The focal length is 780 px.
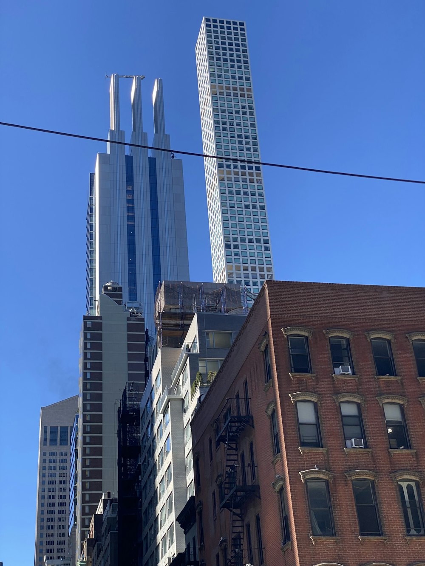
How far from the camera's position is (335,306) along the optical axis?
142ft

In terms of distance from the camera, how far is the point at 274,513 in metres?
39.1

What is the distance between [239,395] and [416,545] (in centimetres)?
1431

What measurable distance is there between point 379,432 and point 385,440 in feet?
1.49

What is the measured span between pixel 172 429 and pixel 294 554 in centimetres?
4110

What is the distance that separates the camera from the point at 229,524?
4728 centimetres

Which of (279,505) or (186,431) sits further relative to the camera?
(186,431)

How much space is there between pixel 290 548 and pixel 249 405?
33.9 ft

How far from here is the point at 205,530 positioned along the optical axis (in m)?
54.7

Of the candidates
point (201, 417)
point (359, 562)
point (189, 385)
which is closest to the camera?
point (359, 562)

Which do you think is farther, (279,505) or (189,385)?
(189,385)

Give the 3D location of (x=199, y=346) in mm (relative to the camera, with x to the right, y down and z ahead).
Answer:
(-1194, 6030, 74688)

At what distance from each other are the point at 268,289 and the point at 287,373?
4.97 meters

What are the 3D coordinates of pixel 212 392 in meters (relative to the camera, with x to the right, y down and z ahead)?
(0.01, 7.67, 54.69)

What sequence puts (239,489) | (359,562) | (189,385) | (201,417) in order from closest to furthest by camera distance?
(359,562), (239,489), (201,417), (189,385)

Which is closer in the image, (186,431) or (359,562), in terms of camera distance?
(359,562)

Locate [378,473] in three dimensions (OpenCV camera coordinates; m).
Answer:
(8.11, 9.31, 38.25)

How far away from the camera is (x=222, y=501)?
4741 centimetres

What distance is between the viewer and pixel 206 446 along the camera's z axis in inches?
2183

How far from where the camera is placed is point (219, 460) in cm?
5134

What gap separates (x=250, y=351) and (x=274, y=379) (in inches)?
203

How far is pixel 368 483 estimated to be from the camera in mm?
37969

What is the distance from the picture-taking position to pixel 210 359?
74.1 m
